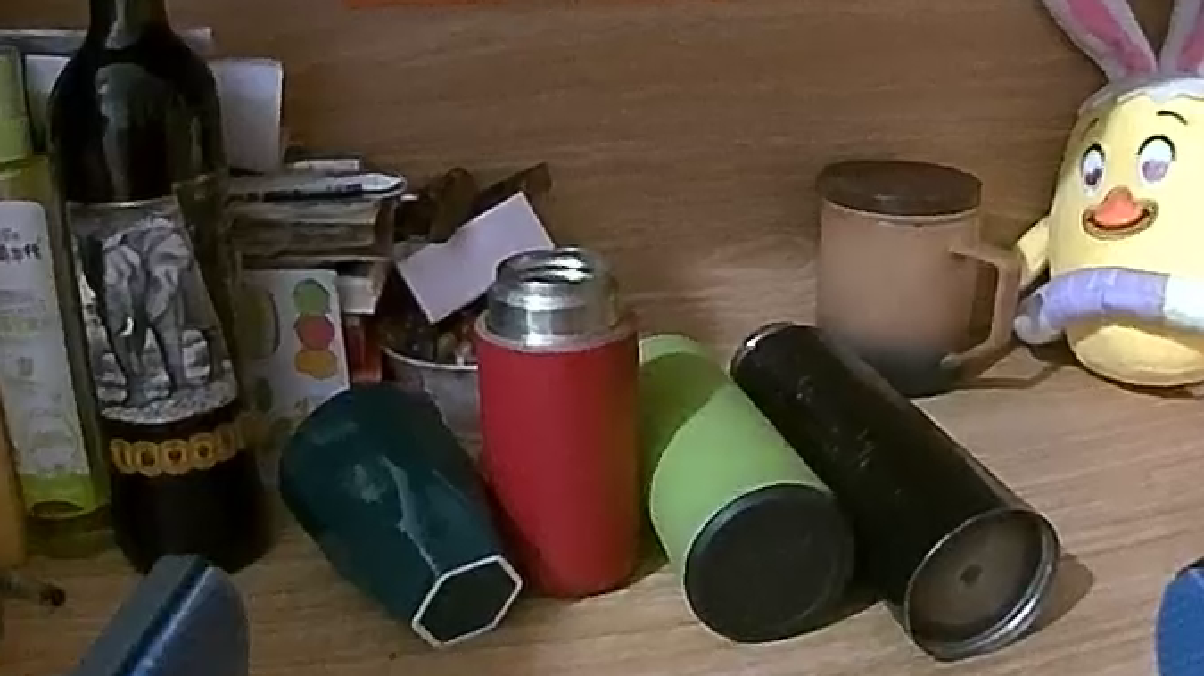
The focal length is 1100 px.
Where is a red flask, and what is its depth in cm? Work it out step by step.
Position in the image: (555, 439)
Opposite edges: (481, 427), (637, 419)
Size in pixels = sqrt((637 - 481)^2 + (427 - 419)^2) = 156 px
Physical size: about 5.8 cm
Distance = focal length * physical size / size in pixels = 1100 * 5.8 / 156 = 40.9 cm
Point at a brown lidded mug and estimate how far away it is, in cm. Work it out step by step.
Position in the image: (907, 270)
Opposite edges: (816, 274), (1012, 276)
Size in pixels = sqrt((1012 - 816)^2 + (276 - 274)^2) = 196 px
Physical size: about 10.7 cm
Distance = focal length * physical size / size in pixels = 1100 * 10.7 / 196 = 60.1 cm
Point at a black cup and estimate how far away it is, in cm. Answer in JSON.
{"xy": [894, 511], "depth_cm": 38.4}
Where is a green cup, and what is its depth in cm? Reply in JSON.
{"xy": [737, 516], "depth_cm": 36.9}
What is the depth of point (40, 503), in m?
0.405
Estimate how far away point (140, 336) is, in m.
0.369
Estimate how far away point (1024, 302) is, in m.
0.609
